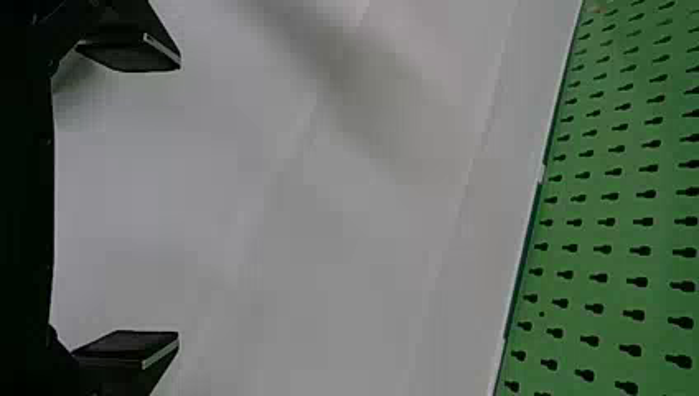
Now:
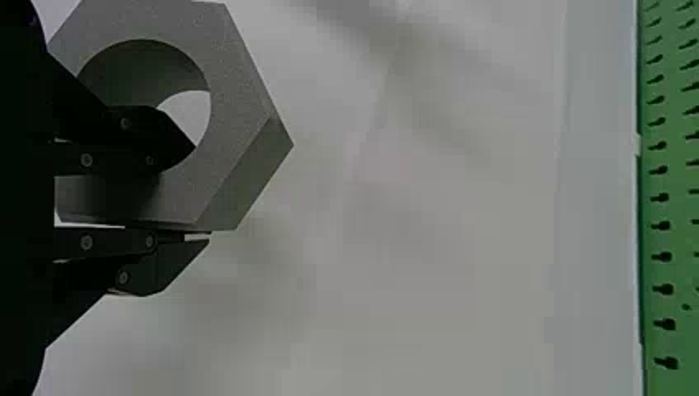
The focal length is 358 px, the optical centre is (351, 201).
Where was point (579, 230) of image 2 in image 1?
[474, 242]
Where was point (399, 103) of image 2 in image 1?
[334, 114]
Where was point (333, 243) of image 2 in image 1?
[252, 235]
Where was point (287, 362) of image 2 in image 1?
[196, 332]
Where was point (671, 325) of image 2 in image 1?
[528, 327]
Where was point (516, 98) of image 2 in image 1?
[443, 121]
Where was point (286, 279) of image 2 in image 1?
[204, 263]
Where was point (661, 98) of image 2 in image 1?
[568, 137]
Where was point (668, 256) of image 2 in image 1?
[540, 272]
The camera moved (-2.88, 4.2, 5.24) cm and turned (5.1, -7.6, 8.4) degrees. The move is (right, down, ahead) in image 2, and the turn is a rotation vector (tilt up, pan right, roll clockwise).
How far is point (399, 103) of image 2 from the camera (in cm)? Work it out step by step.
Match in image 1: (334, 114)
Lens distortion: small
Corrected for the turn = (334, 114) rotated by (-5.1, 7.6, -8.4) degrees = (371, 147)
Parallax in y = 147 − 103 = 44 px
Pixels from centre = 147 − 201 = -54 px
Depth = (focal length × move down − pixels from centre × move ahead) / parallax = (358 × 4.2 − (-54) × 5.24) / 44 = (1503.6 − (-282.96)) / 44 = 1786.56 / 44 = 40.6 cm
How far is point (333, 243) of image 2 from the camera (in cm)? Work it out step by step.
Match in image 1: (252, 235)
Lens distortion: small
Corrected for the turn = (252, 235) rotated by (-5.1, 7.6, -8.4) degrees = (309, 277)
Parallax in y = 277 − 243 = 34 px
Pixels from centre = 277 − 201 = 76 px
Depth = (focal length × move down − pixels from centre × move ahead) / parallax = (358 × 4.2 − 76 × 5.24) / 34 = (1503.6 − 398.24) / 34 = 1105.36 / 34 = 32.5 cm
